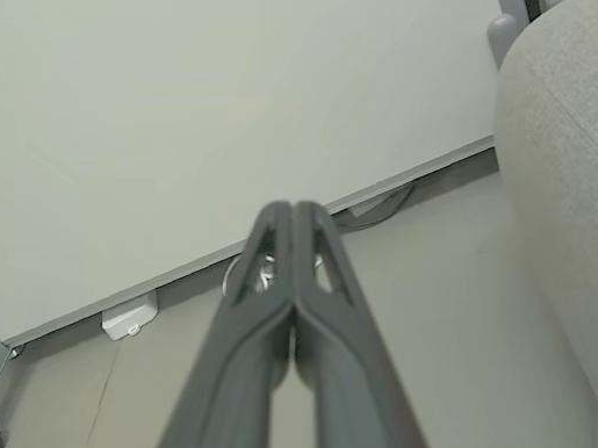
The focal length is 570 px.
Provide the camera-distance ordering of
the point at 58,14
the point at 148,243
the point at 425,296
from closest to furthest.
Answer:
1. the point at 58,14
2. the point at 425,296
3. the point at 148,243

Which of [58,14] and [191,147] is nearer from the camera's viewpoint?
[58,14]

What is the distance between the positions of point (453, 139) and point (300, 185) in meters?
0.232

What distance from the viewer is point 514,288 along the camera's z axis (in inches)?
27.79

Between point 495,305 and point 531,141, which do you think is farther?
point 495,305

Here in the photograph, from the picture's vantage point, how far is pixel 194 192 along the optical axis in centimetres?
84.0

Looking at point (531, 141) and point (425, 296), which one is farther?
point (425, 296)

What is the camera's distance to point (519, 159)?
1.404 ft

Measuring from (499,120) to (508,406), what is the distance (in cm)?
30.9

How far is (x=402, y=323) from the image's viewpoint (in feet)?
2.443

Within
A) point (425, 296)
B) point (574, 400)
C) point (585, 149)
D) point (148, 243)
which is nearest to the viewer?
point (585, 149)

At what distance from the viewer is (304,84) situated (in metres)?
0.749

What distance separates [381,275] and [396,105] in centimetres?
24.4

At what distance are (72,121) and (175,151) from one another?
5.65 inches

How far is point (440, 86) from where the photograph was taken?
76.3cm

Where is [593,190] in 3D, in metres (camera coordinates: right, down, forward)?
(0.164, -0.018, 0.316)

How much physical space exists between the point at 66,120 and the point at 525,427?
669 mm

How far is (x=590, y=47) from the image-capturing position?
375 mm

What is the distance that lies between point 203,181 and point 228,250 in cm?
13.0

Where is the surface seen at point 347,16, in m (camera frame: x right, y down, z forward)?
(0.060, -0.260, 0.700)

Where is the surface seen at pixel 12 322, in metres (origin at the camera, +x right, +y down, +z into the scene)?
(-0.494, 0.169, 0.976)

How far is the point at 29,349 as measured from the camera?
1.095 meters

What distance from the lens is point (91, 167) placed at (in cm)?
80.7
